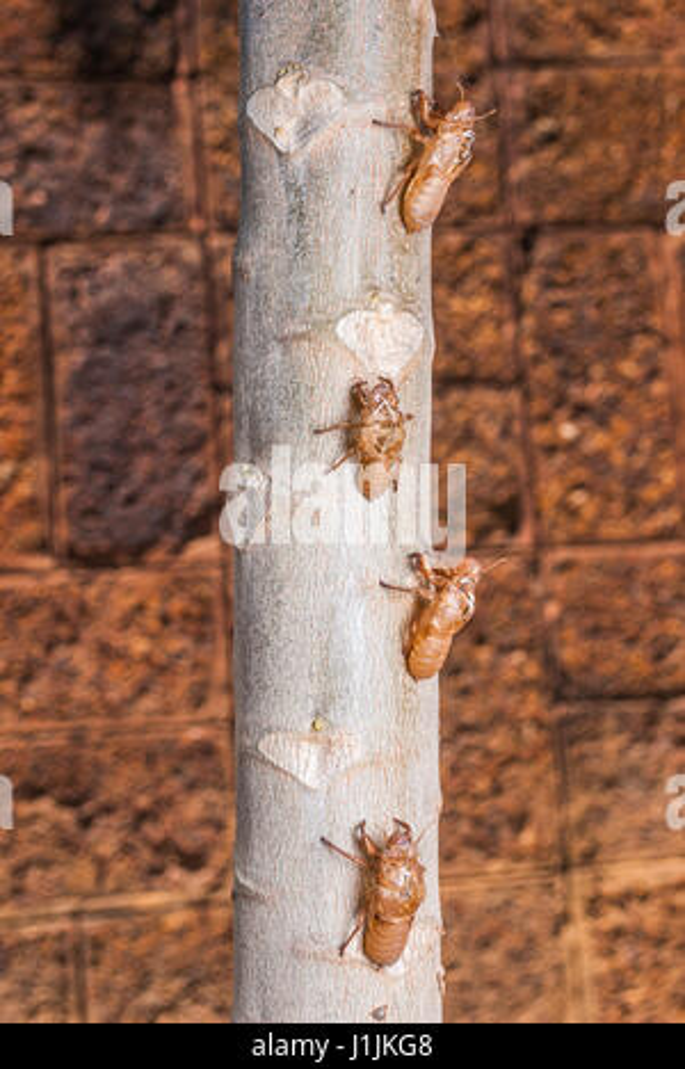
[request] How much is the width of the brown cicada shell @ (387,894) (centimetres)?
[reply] 1.2 cm
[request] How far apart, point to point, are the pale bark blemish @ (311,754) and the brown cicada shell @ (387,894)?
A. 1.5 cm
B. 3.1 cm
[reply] B.
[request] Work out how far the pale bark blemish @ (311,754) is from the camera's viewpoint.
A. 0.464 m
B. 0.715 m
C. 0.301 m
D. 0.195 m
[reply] C.
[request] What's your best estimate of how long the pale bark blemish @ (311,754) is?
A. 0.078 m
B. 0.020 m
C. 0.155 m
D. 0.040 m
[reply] B.
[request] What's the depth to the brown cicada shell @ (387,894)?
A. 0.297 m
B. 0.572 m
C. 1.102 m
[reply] A.
